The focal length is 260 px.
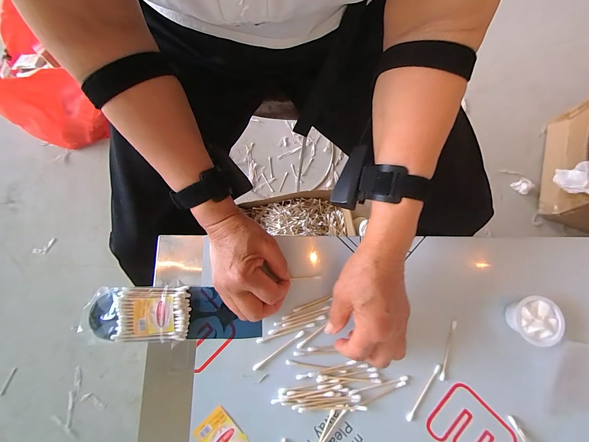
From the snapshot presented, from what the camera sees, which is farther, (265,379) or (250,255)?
(265,379)

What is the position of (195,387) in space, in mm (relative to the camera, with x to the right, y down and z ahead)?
(-115, 192, 297)

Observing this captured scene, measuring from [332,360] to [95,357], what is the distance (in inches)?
29.41

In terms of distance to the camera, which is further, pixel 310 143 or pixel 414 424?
pixel 310 143

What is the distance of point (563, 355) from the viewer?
31.3cm

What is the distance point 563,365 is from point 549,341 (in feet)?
0.189

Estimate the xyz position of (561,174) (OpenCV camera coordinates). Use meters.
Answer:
(0.774, -0.134, 0.744)

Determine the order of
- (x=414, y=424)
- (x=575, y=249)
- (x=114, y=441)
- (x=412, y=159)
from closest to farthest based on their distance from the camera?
1. (x=412, y=159)
2. (x=414, y=424)
3. (x=575, y=249)
4. (x=114, y=441)

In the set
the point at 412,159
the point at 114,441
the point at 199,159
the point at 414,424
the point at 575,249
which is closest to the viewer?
the point at 412,159

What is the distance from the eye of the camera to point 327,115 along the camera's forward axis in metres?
0.371

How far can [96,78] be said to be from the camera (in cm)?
21.5

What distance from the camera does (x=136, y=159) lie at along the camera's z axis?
328mm

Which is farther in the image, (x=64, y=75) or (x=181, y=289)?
(x=64, y=75)

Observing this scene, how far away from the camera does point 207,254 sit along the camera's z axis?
0.324 m

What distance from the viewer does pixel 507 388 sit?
12.01 inches

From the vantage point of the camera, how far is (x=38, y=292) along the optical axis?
70.9cm

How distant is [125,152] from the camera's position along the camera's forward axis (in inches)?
12.64

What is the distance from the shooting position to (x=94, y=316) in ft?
0.977

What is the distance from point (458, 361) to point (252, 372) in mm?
249

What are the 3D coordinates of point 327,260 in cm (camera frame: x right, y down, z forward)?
(4.3, 5.1, 33.2)

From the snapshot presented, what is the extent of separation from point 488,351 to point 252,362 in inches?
11.29

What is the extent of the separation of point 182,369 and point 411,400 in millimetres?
270

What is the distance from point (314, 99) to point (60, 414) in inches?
39.59
